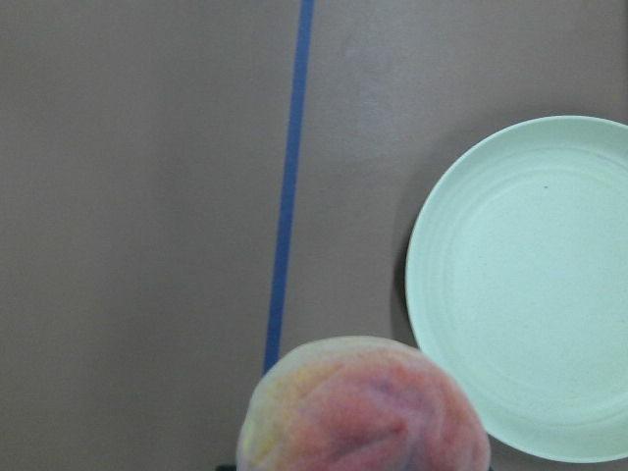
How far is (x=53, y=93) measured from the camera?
343 mm

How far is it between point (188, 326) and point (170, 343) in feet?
0.059

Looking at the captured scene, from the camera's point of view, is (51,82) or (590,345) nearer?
(590,345)

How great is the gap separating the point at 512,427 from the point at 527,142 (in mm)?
195

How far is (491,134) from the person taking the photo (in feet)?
1.125

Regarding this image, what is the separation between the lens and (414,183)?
33.8cm

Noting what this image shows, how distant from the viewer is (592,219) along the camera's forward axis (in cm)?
32.8

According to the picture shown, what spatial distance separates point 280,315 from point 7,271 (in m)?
0.200

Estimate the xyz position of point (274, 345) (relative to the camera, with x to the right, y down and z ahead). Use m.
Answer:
(-0.029, 0.080, 0.324)

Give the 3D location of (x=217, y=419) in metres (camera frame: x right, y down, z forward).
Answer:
(-0.068, 0.130, 0.318)

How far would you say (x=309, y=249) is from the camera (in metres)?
0.332

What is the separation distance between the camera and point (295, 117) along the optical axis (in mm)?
343

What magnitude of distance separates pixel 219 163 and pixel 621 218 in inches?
11.69

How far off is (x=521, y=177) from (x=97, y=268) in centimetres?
31.5

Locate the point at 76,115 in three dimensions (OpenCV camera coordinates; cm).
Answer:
(-18.0, -9.0, 34.1)

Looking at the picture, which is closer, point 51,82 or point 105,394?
point 105,394

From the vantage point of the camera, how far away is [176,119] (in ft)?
1.122

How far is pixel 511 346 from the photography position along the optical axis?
31.7 cm

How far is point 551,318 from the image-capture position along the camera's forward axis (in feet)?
1.052

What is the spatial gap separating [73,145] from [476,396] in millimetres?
339
